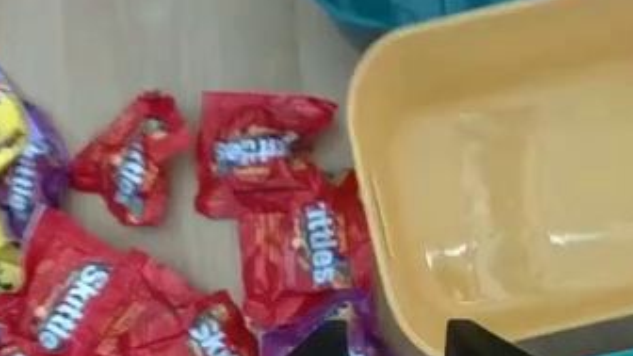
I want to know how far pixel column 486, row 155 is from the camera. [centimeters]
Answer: about 32.0cm
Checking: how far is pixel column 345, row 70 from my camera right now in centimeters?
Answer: about 34.5cm
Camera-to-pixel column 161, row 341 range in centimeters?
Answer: about 29.9cm
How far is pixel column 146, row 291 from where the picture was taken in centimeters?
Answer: about 31.8cm
